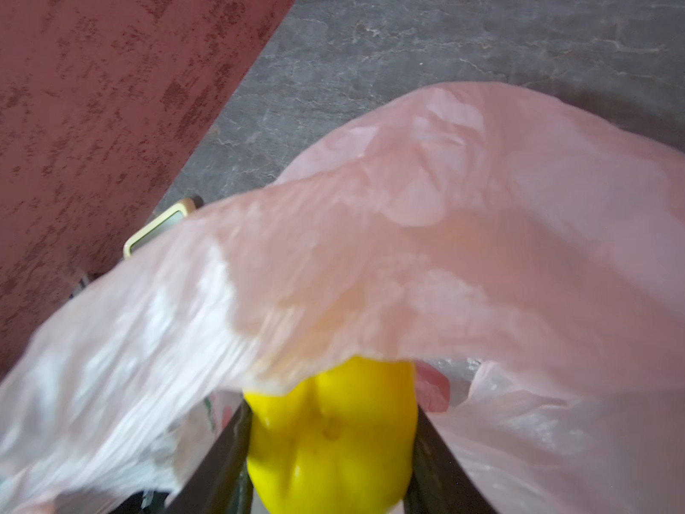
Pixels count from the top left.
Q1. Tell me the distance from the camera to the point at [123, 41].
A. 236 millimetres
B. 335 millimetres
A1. B. 335 millimetres

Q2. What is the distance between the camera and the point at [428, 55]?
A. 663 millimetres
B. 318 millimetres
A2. B. 318 millimetres

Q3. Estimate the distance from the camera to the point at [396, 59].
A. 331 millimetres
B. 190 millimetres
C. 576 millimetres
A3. A. 331 millimetres

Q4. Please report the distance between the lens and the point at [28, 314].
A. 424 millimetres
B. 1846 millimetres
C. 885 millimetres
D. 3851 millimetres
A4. A. 424 millimetres

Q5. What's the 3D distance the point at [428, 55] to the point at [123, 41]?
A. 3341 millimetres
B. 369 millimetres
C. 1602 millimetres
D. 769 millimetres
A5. B. 369 millimetres

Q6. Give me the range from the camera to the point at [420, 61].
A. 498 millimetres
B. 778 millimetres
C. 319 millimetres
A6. C. 319 millimetres

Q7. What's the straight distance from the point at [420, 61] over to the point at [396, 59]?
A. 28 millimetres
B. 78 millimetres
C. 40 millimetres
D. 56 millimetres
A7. A. 28 millimetres

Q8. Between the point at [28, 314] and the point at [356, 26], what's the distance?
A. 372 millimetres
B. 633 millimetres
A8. B. 633 millimetres

